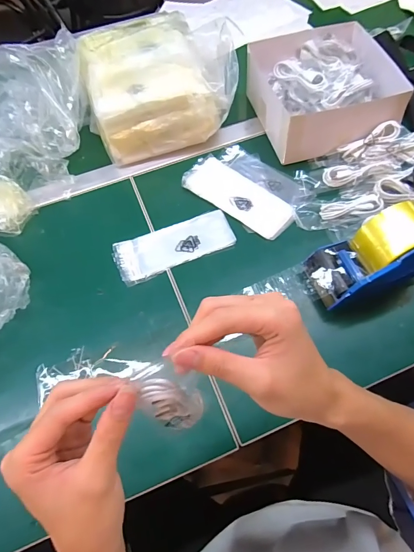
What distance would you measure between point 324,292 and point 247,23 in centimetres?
69.4

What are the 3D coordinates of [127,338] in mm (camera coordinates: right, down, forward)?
(-103, 82, 470)

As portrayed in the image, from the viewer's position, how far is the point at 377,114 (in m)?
0.554

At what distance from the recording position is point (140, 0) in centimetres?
153.1

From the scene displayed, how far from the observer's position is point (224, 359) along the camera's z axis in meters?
0.233

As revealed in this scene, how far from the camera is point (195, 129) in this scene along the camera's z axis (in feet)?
1.956

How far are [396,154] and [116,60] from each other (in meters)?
0.462

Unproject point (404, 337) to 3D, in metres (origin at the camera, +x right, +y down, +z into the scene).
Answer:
(0.245, 0.077, 0.432)

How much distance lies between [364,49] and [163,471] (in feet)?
2.386

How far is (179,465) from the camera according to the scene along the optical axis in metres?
0.401

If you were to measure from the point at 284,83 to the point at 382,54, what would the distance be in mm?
162

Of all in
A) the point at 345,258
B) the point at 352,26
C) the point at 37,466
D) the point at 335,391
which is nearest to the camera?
the point at 37,466

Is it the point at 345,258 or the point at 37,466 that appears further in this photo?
the point at 345,258

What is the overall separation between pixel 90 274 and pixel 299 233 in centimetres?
31.1

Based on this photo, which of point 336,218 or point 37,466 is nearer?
point 37,466

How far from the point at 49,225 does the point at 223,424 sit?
40.1 cm

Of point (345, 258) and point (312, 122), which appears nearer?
point (345, 258)

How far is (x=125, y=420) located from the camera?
0.744 feet

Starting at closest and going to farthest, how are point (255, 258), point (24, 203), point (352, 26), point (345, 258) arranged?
1. point (345, 258)
2. point (255, 258)
3. point (24, 203)
4. point (352, 26)

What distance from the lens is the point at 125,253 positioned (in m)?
0.531

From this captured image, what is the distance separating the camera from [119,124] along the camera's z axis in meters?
0.558

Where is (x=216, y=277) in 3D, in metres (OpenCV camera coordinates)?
(0.014, 0.003, 0.507)

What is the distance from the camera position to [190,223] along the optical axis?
0.551 m
